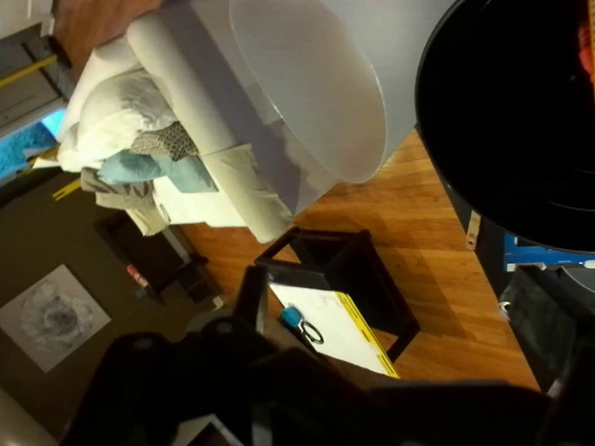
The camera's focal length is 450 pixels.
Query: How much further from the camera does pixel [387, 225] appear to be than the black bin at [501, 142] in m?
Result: approximately 2.12 m
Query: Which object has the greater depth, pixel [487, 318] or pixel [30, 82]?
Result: pixel [30, 82]
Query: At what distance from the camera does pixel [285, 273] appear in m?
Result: approximately 3.06 m
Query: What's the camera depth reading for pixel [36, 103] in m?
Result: approximately 5.29 m
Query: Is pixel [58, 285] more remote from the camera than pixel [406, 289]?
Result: yes
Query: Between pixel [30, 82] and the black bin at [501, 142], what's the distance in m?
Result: approximately 5.89 m
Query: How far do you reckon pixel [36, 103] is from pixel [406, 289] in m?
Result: approximately 4.74 m
